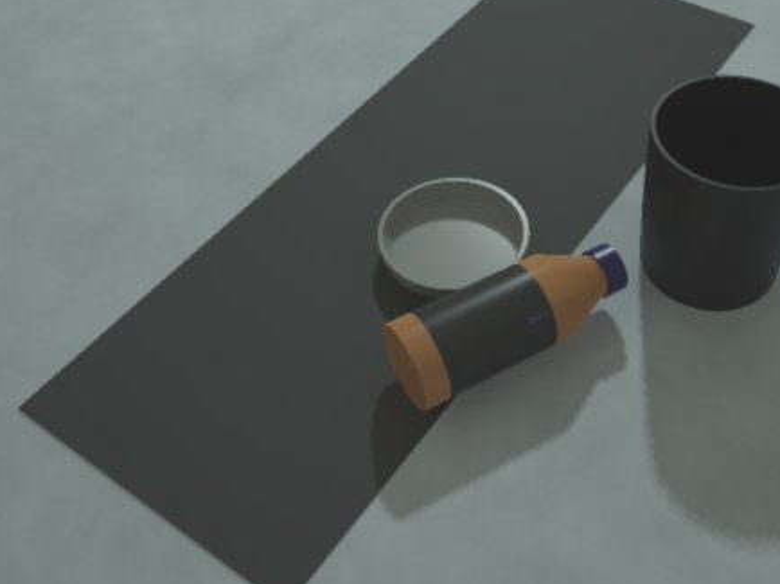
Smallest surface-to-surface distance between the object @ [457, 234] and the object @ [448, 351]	0.6 centimeters
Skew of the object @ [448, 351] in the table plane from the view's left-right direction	27°
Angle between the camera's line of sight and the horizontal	51°
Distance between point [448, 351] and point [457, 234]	13.1 centimeters
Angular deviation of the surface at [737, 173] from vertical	4°
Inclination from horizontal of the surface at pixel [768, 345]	0°
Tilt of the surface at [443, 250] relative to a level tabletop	0°
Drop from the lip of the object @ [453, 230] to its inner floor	1.7 centimeters
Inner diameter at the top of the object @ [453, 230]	8.9 centimeters
